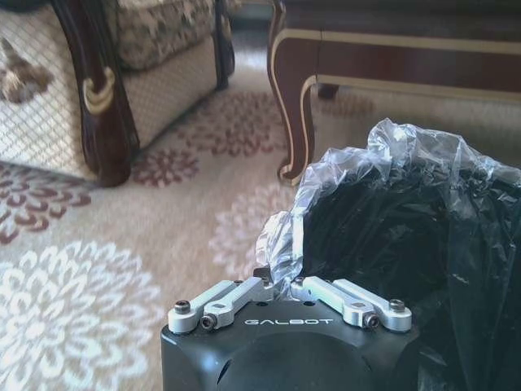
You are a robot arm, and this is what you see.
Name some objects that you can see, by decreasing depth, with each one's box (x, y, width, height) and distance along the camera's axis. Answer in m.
- beige upholstered sofa: [0, 0, 238, 186]; 0.751 m
- dark wooden coffee table: [268, 0, 253, 184]; 0.623 m

